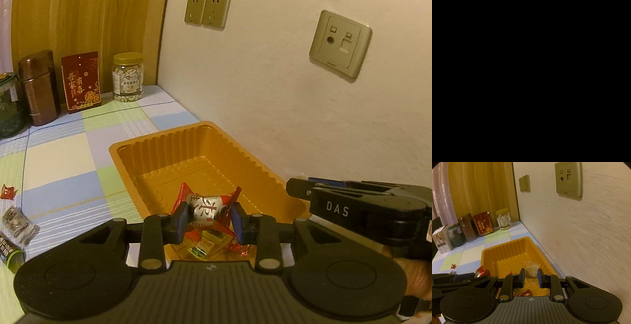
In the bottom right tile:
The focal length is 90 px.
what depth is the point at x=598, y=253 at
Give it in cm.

14.5 centimeters

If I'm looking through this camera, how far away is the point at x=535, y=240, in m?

0.500 meters

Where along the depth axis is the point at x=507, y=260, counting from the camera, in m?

0.387 meters

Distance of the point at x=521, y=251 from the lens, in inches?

16.1 inches

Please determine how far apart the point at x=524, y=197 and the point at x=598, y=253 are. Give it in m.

0.470 meters

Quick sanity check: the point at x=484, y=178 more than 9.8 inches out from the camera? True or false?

True

